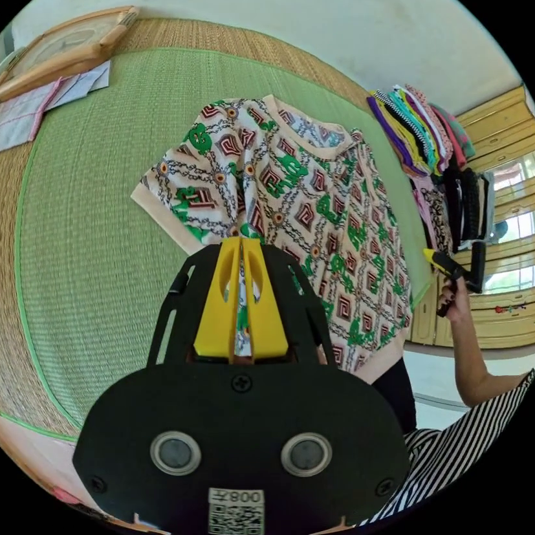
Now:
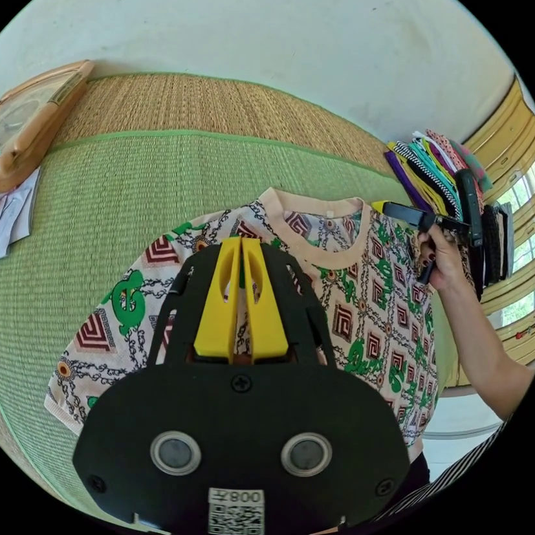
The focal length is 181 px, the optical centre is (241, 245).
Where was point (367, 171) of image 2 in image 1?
[342, 100]
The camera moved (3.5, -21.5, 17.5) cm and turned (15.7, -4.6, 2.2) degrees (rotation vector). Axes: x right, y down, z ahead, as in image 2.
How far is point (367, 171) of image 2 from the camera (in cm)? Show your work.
Same point in image 1: (342, 100)
Lens distortion: too large to triangulate
Estimated depth ≈ 51.1 cm
